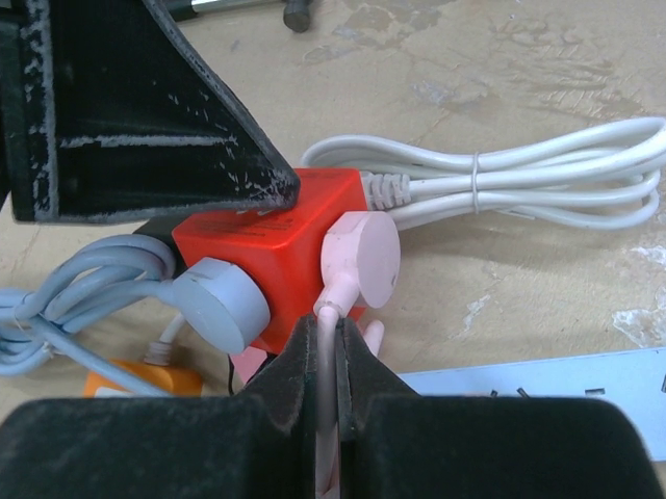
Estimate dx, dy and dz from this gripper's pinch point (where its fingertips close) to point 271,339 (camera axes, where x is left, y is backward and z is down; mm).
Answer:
(23, -32, 8)

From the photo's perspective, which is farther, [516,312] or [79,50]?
[516,312]

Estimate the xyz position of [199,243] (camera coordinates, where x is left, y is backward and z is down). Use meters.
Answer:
(0.051, -0.171, -0.002)

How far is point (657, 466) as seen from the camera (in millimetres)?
196

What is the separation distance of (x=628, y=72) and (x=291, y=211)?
21.8 centimetres

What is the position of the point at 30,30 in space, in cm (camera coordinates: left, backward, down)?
(6.8, -10.2, -4.9)

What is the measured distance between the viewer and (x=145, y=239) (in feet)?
0.644

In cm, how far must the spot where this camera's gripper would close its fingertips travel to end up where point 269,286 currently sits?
3.1

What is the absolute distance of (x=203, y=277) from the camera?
0.527 feet

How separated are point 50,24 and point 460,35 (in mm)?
242

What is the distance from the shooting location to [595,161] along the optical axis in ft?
0.573

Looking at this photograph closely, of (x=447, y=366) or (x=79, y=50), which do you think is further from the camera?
(x=447, y=366)

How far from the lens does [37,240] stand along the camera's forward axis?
0.969ft

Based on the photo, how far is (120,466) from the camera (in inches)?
1.21

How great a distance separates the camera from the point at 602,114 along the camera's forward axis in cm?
24.9

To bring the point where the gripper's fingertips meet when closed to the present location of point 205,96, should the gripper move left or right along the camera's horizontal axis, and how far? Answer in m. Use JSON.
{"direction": "left", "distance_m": 0.036}

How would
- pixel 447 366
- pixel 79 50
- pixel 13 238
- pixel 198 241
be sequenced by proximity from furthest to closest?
pixel 13 238 > pixel 447 366 > pixel 198 241 > pixel 79 50

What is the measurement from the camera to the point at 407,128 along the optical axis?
0.268m

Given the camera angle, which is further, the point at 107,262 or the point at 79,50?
the point at 107,262

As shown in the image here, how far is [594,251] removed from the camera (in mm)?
228

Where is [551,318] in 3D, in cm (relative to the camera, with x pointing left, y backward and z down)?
(-10.8, -22.3, 3.4)

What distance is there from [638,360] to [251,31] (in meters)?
0.298

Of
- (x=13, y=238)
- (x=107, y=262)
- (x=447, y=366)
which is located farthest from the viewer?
(x=13, y=238)

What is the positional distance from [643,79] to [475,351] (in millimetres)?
180

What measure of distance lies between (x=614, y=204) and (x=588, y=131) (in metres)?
0.032

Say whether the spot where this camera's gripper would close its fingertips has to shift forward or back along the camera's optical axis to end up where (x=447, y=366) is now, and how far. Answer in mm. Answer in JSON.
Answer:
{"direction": "forward", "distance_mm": 77}

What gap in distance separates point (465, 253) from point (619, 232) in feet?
0.254
